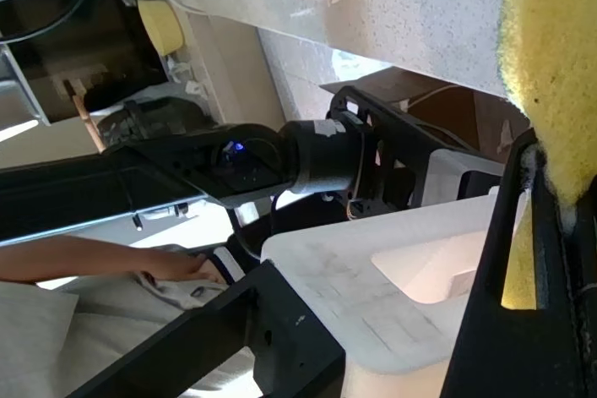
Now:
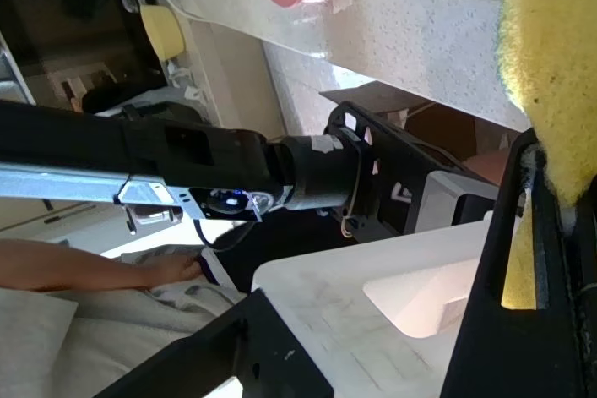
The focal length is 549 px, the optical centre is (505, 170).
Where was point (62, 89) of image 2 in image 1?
[63, 87]
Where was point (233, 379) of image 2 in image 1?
[245, 349]
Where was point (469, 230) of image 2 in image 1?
[475, 204]
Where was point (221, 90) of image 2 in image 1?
[222, 83]
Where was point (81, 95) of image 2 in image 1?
[82, 93]
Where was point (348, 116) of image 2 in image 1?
[349, 101]
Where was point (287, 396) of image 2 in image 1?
[299, 360]
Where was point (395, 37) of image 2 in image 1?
[394, 16]
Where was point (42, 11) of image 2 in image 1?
[40, 9]
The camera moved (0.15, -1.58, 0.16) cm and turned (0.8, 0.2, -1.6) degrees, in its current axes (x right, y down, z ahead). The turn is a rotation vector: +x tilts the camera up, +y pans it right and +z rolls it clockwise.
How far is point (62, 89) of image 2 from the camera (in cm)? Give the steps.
Match in image 1: (63, 87)
Lens distortion: small
Corrected for the turn = (63, 87) rotated by (-0.8, -0.2, 1.6) degrees = (63, 82)
Shift in y = 82 - 89 = -7 px, too small to triangulate
Depth ≈ 116.8 cm
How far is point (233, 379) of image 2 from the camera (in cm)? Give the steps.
Match in image 1: (245, 349)
Lens distortion: small
Corrected for the turn = (245, 349) rotated by (-0.8, -0.2, 1.6) degrees = (236, 350)
Shift in y = 350 - 379 = -29 px
Pixels from centre = 350 - 170 = 180 px
Depth = (focal length · move down - pixels from centre · move ahead) / shift = (549 · (-1.58) - 180 · 0.16) / (-29) = (-867.42 - 28.8) / (-29) = -896.22 / (-29) = 30.9 cm
